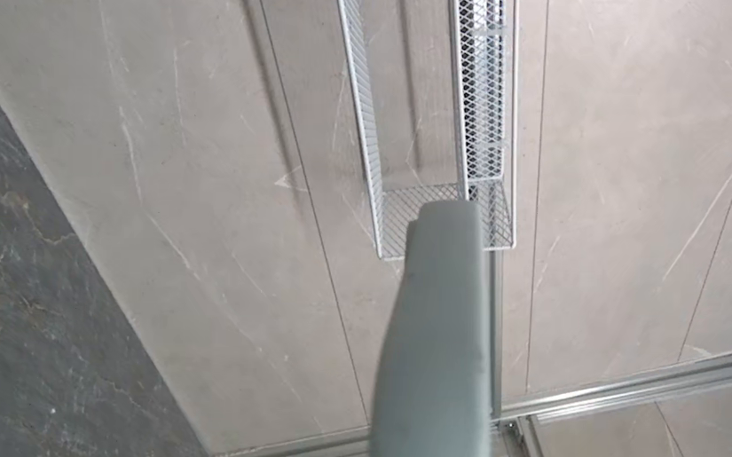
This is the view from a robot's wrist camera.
Ranking point (x=709, y=39) and point (x=362, y=371) by depth, the farther comes out as point (x=362, y=371).
From the camera's viewpoint, the farther of point (x=508, y=325) and point (x=134, y=372) is point (x=508, y=325).
Relative to the camera, point (x=317, y=303) sits at a depth of 745 millimetres.
